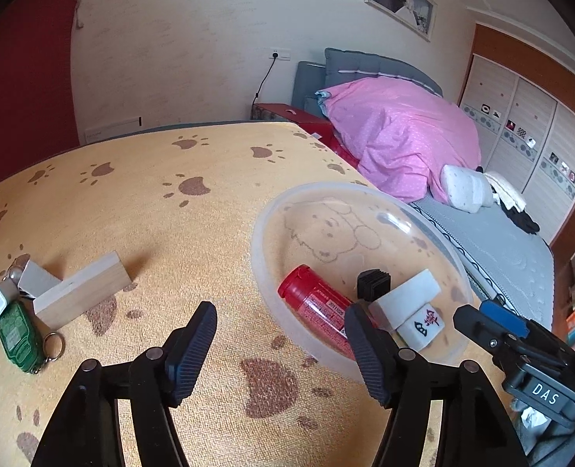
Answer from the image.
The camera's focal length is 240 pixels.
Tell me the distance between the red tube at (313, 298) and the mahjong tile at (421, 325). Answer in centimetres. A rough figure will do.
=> Around 10 centimetres, point to point.
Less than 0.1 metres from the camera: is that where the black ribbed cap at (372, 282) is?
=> no
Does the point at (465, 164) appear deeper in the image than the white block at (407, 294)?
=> yes
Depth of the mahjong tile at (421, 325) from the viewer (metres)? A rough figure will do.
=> The mahjong tile at (421, 325) sits about 0.17 metres away.
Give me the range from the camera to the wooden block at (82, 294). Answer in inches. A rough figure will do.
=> The camera is 5 inches from the wooden block at (82, 294).
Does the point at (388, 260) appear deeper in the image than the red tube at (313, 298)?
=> yes
